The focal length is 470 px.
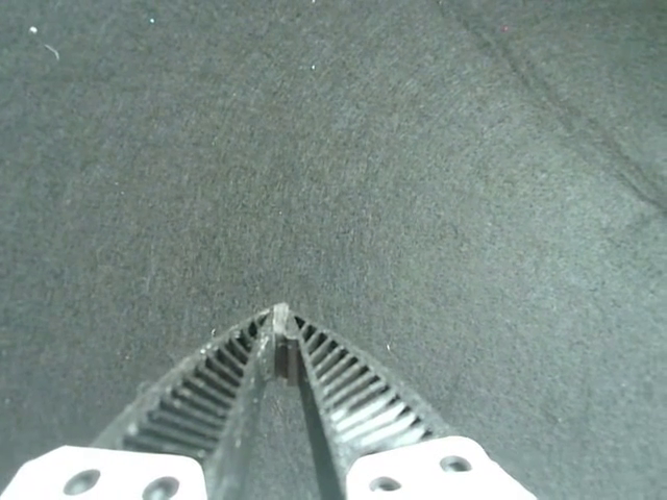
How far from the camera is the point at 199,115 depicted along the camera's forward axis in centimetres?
19.0

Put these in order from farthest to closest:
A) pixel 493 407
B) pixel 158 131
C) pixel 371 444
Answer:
1. pixel 158 131
2. pixel 493 407
3. pixel 371 444

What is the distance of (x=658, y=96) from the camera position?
0.659ft

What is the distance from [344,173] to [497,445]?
0.354 ft

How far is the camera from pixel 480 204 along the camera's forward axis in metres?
0.18

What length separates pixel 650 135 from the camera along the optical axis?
194 millimetres

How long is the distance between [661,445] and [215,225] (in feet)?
0.55

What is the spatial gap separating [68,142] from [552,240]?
0.19 m

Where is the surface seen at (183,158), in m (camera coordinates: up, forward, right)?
(0.033, 0.183, -0.054)

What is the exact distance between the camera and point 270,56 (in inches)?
7.89

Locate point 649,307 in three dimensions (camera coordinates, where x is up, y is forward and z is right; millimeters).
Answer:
(-23, 169, 116)

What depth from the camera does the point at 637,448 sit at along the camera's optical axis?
153 mm

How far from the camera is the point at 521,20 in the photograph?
212 millimetres

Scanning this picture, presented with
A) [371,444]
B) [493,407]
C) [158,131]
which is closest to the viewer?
[371,444]

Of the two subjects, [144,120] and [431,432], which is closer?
[431,432]

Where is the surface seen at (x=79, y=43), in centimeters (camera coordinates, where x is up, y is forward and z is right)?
(8.4, 20.0, -10.3)

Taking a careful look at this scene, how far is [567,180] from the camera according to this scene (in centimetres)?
18.5

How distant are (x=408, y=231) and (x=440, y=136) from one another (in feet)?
0.14

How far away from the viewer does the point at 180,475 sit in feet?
0.23

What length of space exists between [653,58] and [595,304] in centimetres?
12.1

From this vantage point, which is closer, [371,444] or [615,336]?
[371,444]

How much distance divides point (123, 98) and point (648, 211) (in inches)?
8.28

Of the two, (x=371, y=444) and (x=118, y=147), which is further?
(x=118, y=147)
